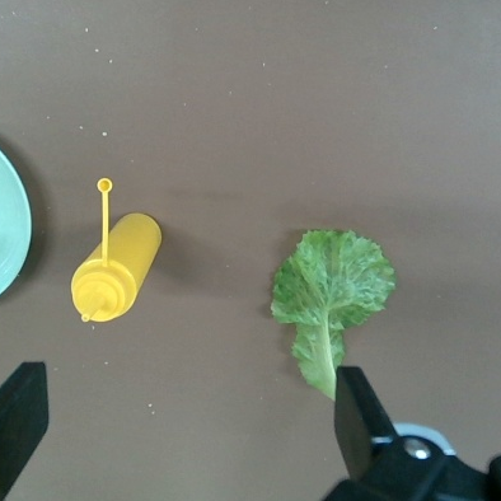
I need to know whether the yellow bottle near [107, 281] is less than 0.5 metres from the hand's fingertips.
yes
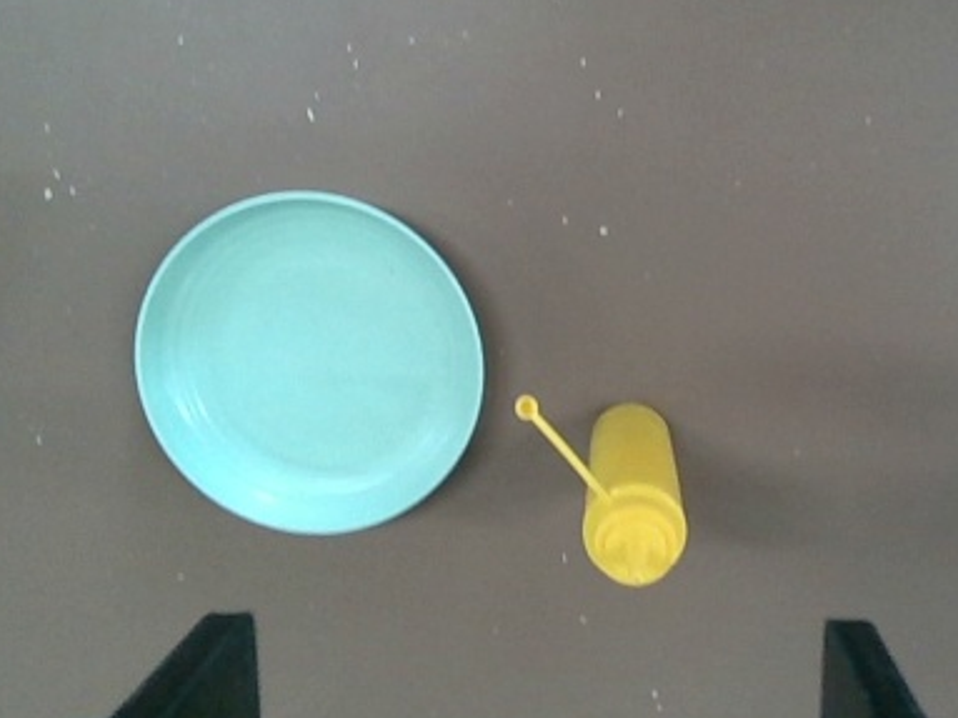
I need to know whether the mint-green plate near [311, 366] is less than 0.91 metres from the hand's fingertips.
yes
